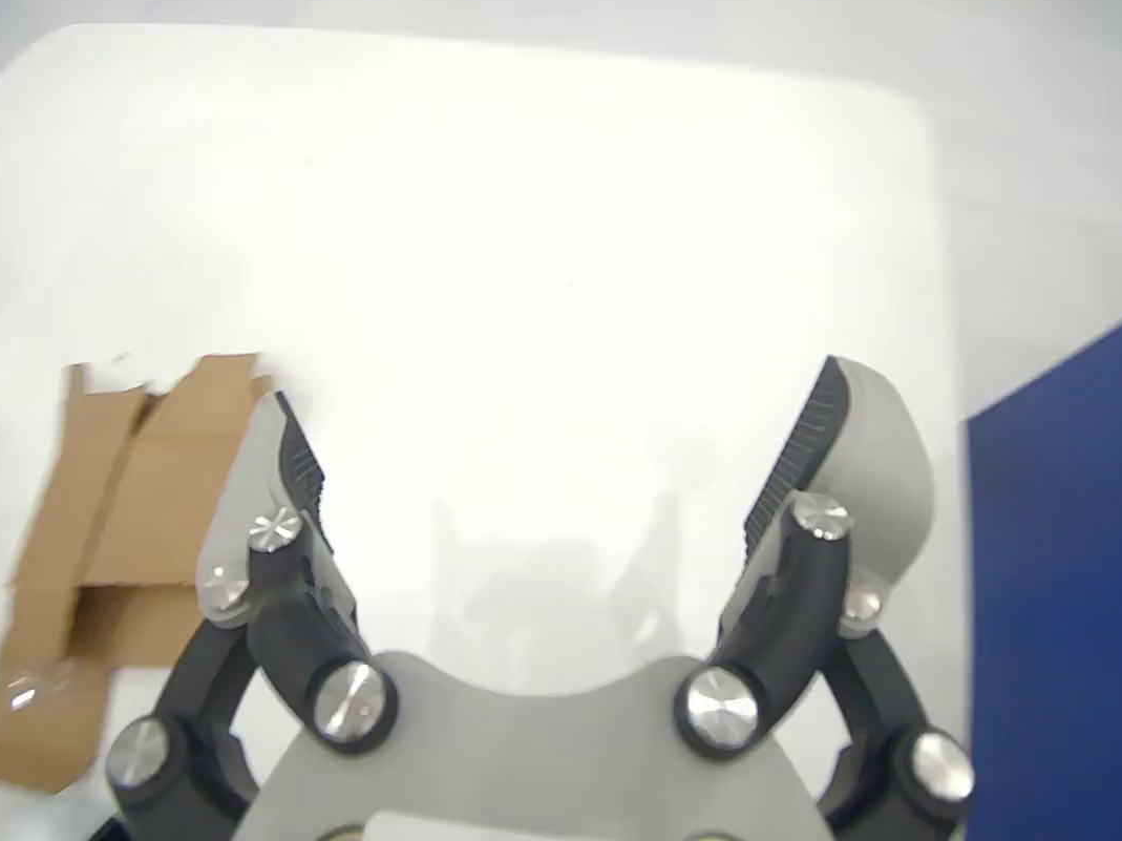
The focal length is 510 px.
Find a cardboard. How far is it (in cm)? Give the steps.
Position in the image: (106, 596)
Edge pixels: (51, 791), (163, 397)
Apparent span = √((163 - 51)² + (791 - 397)²) = 410 px
True span ≈ 20.4 cm
Depth = focal length · true span / apparent span = 510 · 20.4 / 410 = 25.4 cm
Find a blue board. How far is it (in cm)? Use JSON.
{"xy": [1066, 728], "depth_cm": 17.3}
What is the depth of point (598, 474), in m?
0.272
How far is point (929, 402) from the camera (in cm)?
27.5
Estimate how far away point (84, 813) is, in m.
0.211
